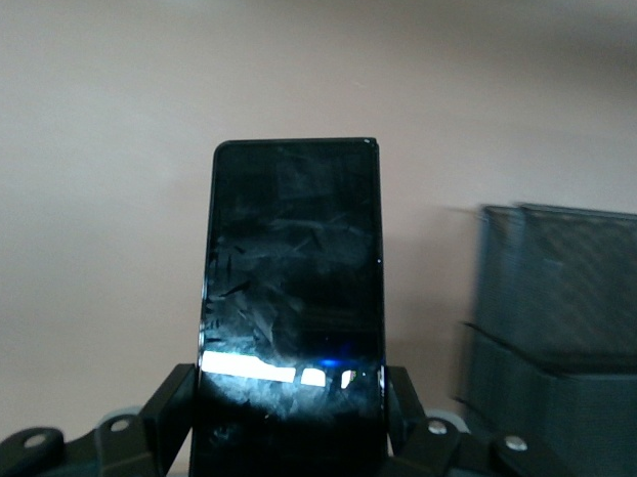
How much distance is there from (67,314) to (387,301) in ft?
1.080

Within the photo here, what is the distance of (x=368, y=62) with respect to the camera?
423 millimetres

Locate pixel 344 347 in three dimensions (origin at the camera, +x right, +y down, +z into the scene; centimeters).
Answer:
(1.0, 4.1, 14.9)

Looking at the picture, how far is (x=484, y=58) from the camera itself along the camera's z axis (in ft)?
1.447

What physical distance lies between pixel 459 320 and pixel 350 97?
275 millimetres

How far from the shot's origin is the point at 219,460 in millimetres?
143

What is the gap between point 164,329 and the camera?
1.329ft

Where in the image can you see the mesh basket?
[563,328]

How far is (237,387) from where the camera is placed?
15.0 centimetres

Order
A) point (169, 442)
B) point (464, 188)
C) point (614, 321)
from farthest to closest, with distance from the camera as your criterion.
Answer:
1. point (614, 321)
2. point (464, 188)
3. point (169, 442)

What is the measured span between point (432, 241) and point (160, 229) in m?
0.290

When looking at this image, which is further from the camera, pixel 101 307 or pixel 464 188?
pixel 464 188

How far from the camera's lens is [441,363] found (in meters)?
0.447

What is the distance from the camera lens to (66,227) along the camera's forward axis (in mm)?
388

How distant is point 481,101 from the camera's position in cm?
44.2

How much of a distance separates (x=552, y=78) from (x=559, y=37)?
1.89 inches

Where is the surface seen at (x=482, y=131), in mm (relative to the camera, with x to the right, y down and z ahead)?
(185, -121, 444)

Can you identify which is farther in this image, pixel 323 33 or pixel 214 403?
pixel 323 33
